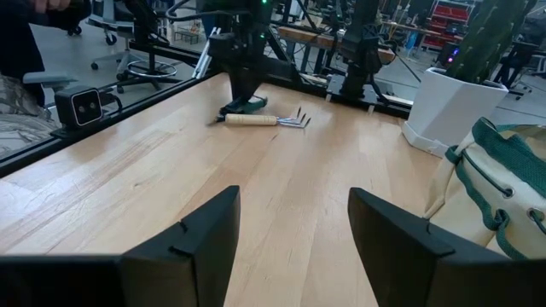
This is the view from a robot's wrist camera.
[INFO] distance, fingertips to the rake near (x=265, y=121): 39.5 cm
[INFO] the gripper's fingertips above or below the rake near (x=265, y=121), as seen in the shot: below
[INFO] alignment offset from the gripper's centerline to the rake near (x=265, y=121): left by 2.2 cm / down by 6.8 cm
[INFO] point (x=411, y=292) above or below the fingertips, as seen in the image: below
